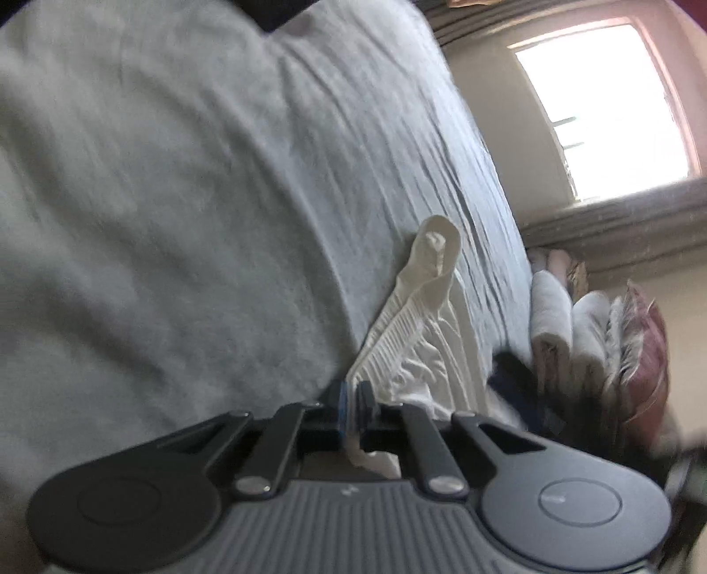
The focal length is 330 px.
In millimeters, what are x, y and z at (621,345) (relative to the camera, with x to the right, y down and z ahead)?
(928, 120, 839)

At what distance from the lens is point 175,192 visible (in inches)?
4.01

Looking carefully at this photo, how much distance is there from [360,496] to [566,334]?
3.302ft

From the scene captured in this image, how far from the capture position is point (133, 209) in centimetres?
8.7

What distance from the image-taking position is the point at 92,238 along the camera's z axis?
0.074 m

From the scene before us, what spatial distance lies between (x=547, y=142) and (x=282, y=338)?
2.673 m

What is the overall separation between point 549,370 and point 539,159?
6.381 feet

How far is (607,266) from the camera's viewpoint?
2.028 m

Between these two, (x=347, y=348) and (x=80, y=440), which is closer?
(x=80, y=440)

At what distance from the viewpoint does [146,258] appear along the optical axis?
9.0 cm

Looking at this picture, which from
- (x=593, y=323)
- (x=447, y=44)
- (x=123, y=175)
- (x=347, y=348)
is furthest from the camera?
(x=447, y=44)

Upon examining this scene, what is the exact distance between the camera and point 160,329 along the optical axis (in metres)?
0.091

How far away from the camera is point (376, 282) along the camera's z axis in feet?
0.674

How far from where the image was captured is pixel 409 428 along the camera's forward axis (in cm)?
9.0

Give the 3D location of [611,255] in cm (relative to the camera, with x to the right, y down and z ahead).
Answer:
(206.5, -43.2, 197.5)

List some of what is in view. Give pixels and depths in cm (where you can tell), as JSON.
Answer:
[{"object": "ribbed elastic waistband", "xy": [393, 327], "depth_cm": 20.0}, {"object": "bright window", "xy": [606, 106]}]

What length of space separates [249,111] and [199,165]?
52 millimetres

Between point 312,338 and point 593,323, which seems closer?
point 312,338
